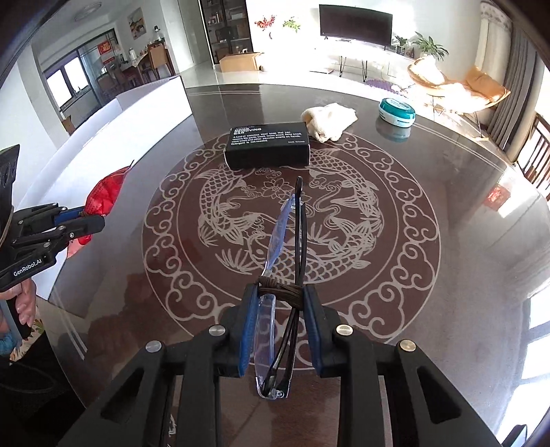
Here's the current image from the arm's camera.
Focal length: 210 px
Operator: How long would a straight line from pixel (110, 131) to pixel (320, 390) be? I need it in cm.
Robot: 43.7 cm
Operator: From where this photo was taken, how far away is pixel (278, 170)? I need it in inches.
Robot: 9.9 in
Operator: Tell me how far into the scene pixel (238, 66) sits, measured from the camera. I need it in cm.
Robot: 208.6 cm
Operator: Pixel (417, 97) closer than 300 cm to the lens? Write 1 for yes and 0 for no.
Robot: 1
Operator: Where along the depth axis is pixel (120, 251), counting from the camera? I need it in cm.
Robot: 21.3 cm
